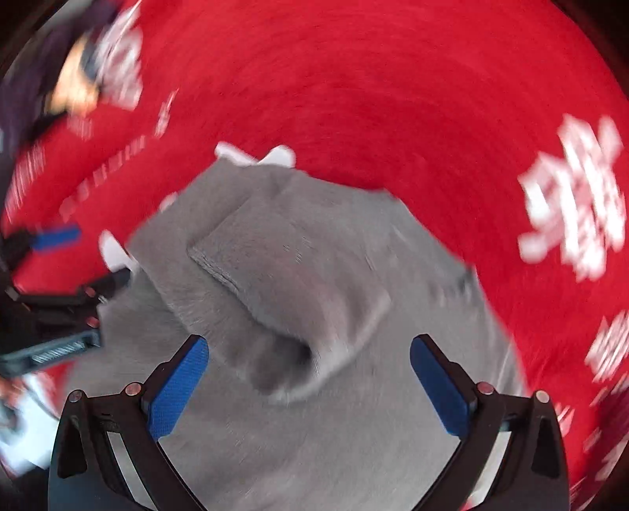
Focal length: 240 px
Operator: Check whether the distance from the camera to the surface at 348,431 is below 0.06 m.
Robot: No.
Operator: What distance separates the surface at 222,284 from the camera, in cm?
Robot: 18.3 cm.
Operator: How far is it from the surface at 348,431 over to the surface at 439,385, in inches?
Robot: 4.4 in.
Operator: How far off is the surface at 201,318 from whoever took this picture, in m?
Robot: 0.167 m.
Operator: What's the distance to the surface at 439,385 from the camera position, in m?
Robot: 0.074 m.
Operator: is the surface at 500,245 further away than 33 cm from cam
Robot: No.
